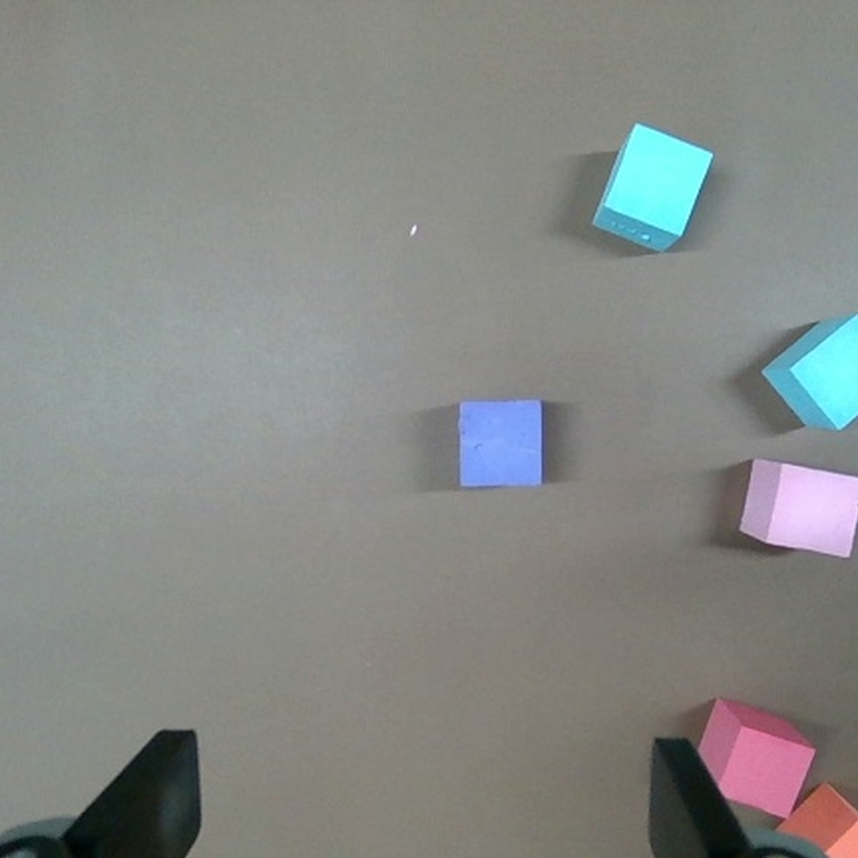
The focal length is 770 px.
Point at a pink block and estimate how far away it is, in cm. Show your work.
Position in the image: (801, 508)
Endpoints: (794, 549), (810, 469)
Size in the image = sqrt((810 - 794)^2 + (549 - 469)^2) = 82 px
Real size ≈ 6.0 cm
Depth = focal length * real size / size in the image = 770 * 6.0 / 82 = 56.3 cm
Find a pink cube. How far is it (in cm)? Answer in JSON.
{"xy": [757, 757], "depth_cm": 58.2}
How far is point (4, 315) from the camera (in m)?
0.61
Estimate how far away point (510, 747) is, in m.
0.65
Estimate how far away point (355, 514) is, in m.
0.63
